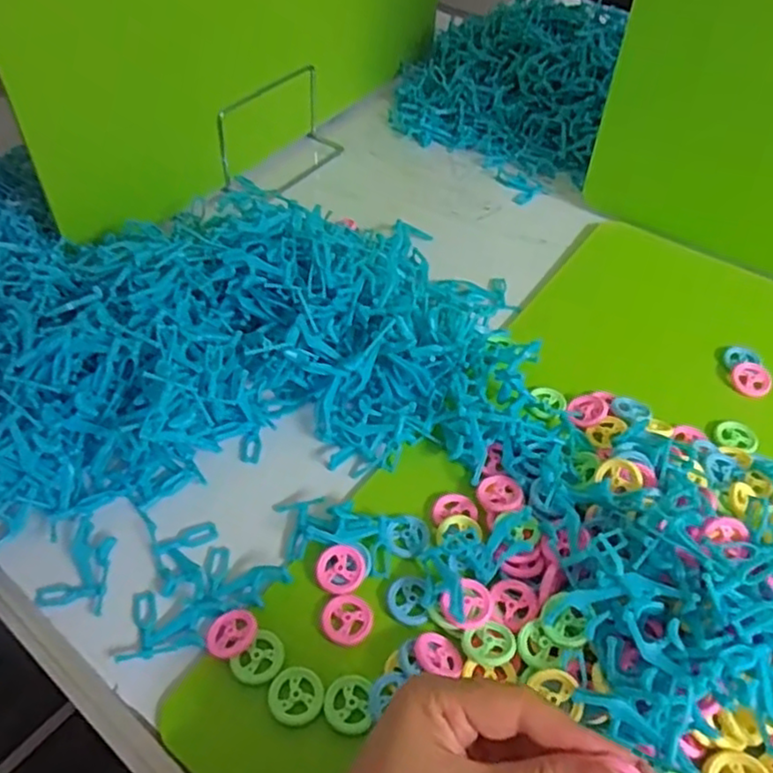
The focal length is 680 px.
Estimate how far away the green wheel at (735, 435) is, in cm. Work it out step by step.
Opposite edges: (712, 430), (759, 442)
Real size ≈ 3.6 cm
Size in the image = √((759 − 712)² + (442 − 430)²) = 49 px
Distance from the camera = focal length × real size ÷ size in the image = 680 × 3.6 ÷ 49 = 50.0 cm
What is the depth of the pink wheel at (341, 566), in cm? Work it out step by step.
Opposite edges: (314, 570), (368, 570)
Real size ≈ 3.3 cm
Size in the image = 368 − 314 = 54 px
Distance from the camera = focal length × real size ÷ size in the image = 680 × 3.3 ÷ 54 = 41.6 cm
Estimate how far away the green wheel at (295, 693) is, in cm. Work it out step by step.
Opposite edges: (294, 666), (294, 727)
Real size ≈ 3.3 cm
Size in the image = 727 − 666 = 61 px
Distance from the camera = focal length × real size ÷ size in the image = 680 × 3.3 ÷ 61 = 36.8 cm
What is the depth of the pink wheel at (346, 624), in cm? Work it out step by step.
Opposite edges: (320, 620), (373, 620)
Real size ≈ 3.1 cm
Size in the image = 373 − 320 = 53 px
Distance from the camera = focal length × real size ÷ size in the image = 680 × 3.1 ÷ 53 = 39.8 cm
